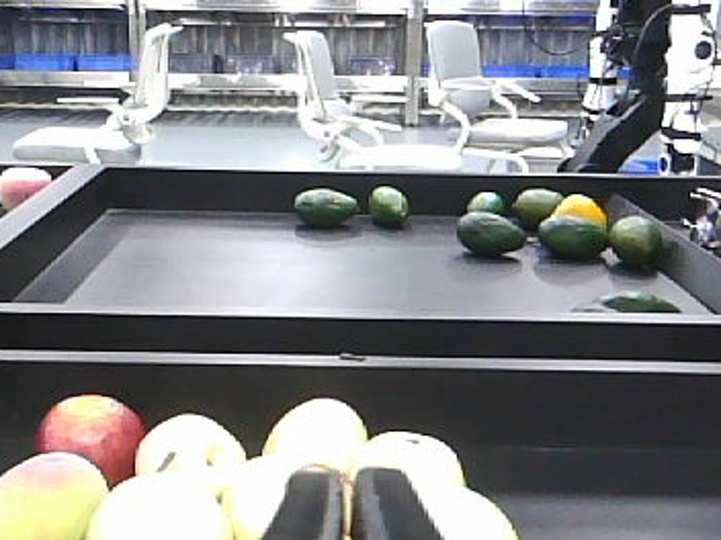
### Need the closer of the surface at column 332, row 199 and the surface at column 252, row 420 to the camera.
The surface at column 252, row 420.

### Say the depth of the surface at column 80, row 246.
1.3 m.

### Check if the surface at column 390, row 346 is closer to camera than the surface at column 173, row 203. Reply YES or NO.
YES.

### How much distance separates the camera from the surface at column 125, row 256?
1.3 m.

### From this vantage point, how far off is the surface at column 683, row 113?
2.3 m.

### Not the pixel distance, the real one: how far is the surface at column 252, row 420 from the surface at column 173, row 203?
0.8 m.

